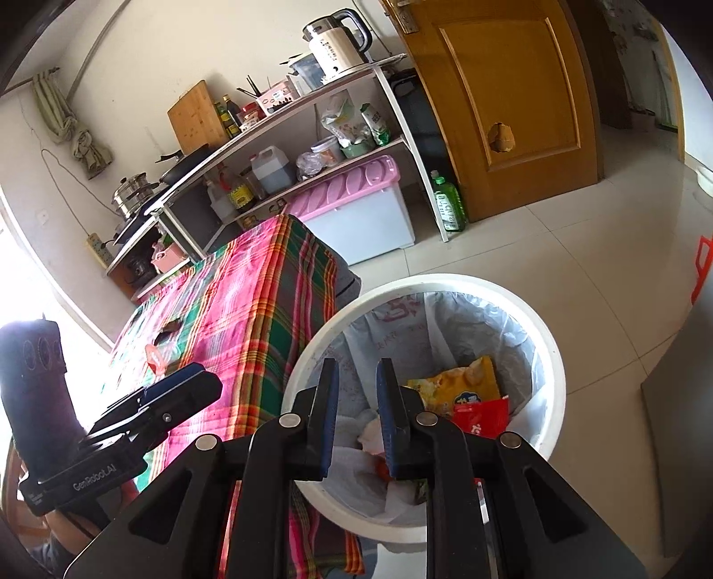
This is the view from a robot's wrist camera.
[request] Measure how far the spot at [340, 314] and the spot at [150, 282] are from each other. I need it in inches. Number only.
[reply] 59.2
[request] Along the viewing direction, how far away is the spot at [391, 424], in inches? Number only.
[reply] 3.1
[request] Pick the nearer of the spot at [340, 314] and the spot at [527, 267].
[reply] spot at [340, 314]
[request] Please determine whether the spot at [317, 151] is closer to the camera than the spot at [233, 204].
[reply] yep
